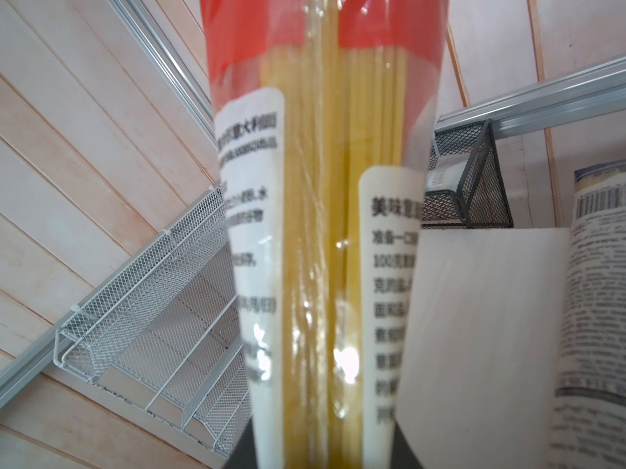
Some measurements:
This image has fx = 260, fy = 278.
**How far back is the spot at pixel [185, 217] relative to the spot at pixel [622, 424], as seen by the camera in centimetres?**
40.2 centimetres

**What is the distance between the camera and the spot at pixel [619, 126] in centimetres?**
24.0 centimetres

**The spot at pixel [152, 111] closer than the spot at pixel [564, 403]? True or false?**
false

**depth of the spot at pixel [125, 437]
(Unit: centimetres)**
45.8 centimetres

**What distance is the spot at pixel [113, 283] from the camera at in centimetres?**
41.2 centimetres

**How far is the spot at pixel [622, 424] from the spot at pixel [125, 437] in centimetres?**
62.5 centimetres

